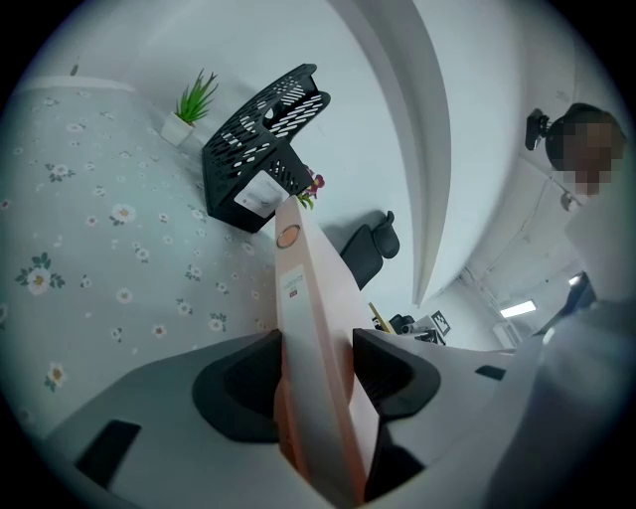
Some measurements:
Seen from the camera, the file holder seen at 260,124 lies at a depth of 17.9 cm.
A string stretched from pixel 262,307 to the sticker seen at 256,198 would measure 14.0 cm.
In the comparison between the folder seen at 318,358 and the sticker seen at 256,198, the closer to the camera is the folder.
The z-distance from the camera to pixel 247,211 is 19.6 cm.
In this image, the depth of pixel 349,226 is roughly 74.9 cm.
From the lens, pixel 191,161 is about 19.1 cm away.
